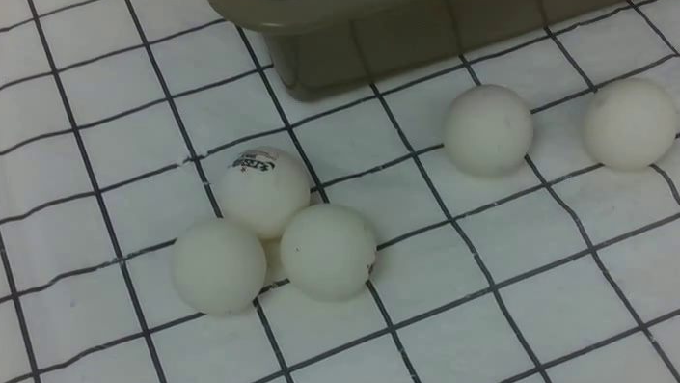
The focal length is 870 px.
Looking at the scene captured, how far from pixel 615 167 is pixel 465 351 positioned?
0.116 metres

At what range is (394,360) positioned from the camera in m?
0.353

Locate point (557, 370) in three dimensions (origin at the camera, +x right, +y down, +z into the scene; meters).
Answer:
(0.088, 0.073, 0.350)

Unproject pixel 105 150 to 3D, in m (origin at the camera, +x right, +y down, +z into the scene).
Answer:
(-0.111, -0.019, 0.414)

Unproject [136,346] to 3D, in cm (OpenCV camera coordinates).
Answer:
(-8.4, 6.4, 35.6)

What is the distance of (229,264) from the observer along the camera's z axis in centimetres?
34.4

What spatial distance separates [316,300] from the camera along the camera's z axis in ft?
1.195

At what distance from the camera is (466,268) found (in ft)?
1.235

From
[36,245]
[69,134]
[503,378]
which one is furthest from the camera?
[69,134]

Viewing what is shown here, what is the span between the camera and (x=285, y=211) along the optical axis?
0.361 meters

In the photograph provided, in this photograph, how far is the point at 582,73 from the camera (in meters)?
0.438

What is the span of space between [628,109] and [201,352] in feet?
0.692

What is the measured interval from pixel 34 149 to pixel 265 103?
0.369ft

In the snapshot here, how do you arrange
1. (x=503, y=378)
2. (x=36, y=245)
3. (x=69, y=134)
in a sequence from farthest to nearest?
(x=69, y=134), (x=36, y=245), (x=503, y=378)

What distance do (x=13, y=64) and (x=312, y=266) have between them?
20.6 cm

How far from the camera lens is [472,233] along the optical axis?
38.7 cm

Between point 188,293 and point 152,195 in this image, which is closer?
point 188,293

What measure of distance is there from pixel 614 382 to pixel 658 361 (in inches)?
0.83

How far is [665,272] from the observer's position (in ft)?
1.233

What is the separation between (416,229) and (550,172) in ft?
0.230

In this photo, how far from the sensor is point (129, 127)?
0.422 meters

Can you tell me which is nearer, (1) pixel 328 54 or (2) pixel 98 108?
(1) pixel 328 54

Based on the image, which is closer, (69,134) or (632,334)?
(632,334)
